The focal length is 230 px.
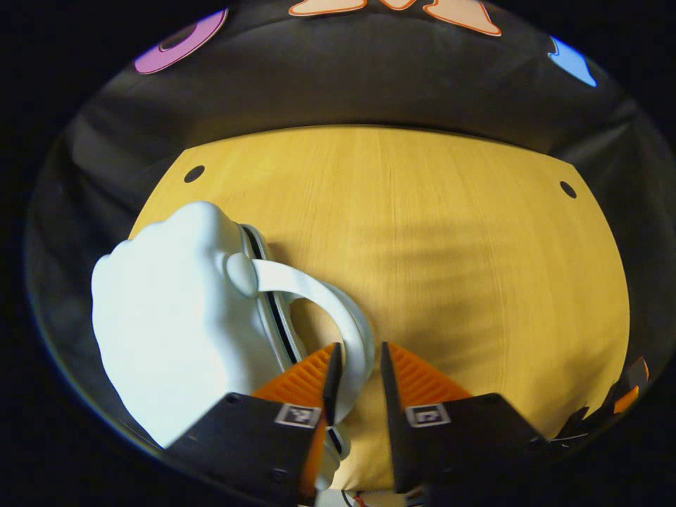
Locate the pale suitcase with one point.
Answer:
[170, 331]

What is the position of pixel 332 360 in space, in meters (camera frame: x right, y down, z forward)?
(-0.005, 0.067, 0.113)

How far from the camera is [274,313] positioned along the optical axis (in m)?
0.168

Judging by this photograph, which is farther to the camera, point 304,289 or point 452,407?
point 304,289

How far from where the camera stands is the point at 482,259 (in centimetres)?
22.4

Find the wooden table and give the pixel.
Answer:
(445,232)

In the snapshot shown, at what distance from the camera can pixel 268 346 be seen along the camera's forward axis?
0.494ft

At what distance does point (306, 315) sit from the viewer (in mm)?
223

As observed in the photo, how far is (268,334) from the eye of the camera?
154 millimetres

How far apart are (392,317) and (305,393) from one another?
0.486 feet

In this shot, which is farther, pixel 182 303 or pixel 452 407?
pixel 182 303

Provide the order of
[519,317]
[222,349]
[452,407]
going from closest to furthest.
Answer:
[452,407] → [222,349] → [519,317]

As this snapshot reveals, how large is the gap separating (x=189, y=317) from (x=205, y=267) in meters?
0.043

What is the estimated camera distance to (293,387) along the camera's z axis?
0.085m

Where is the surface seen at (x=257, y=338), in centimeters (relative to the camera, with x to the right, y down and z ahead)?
(-6.0, 7.0, 14.7)

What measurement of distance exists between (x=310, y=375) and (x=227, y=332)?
72 mm

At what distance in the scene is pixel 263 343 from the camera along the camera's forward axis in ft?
0.488

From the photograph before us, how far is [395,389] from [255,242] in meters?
0.169

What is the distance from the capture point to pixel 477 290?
20.9 centimetres
